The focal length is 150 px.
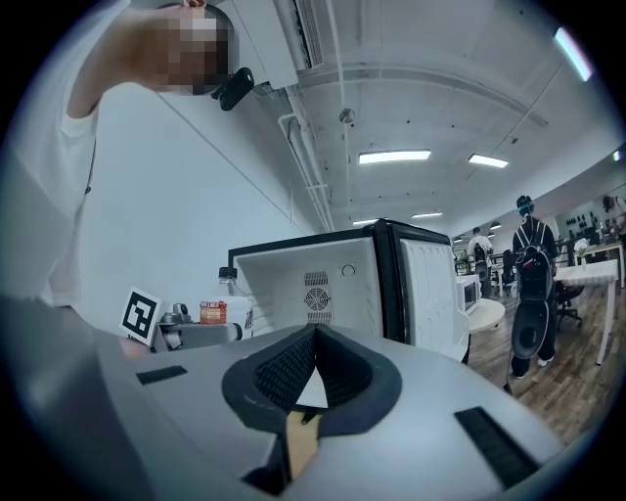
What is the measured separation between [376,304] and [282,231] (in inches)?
75.12

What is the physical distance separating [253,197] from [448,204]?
20.771ft

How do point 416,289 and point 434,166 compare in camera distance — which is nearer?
point 416,289

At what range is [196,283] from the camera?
711 mm

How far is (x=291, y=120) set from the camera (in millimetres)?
1448

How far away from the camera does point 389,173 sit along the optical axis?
3396mm

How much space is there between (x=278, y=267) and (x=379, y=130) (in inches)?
122.27

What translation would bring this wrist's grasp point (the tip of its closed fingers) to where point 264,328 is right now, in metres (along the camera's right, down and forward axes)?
(-0.170, 0.220, 0.363)

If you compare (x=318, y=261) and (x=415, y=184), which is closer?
(x=318, y=261)

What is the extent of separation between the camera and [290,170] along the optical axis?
2.616 meters

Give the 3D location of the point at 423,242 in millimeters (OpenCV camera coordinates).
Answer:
(276, -22, 329)

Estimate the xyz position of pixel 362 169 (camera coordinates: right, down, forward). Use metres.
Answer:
(1.169, -2.002, 3.294)

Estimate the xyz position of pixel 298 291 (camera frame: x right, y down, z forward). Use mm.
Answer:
(-61, 153, 544)

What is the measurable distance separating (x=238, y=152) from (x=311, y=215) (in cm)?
307.3

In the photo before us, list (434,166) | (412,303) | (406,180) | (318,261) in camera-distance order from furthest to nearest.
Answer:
(406,180)
(434,166)
(318,261)
(412,303)

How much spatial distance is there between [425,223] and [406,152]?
3809 mm

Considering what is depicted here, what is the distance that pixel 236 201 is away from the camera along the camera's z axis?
3.744 ft

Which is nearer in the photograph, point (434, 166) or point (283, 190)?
point (283, 190)

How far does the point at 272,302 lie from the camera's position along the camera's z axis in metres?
0.548

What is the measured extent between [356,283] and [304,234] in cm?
284.0

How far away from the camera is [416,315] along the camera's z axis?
0.232 metres

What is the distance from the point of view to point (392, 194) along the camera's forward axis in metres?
4.372

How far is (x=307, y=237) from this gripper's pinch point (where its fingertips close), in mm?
258

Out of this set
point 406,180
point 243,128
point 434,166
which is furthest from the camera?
point 406,180

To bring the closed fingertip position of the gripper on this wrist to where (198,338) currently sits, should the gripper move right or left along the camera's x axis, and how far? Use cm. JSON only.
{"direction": "left", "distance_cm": 14.4}

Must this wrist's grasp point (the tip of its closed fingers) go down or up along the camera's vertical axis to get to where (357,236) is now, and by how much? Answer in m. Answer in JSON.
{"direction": "up", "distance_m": 0.085}

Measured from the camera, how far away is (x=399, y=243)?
256 mm
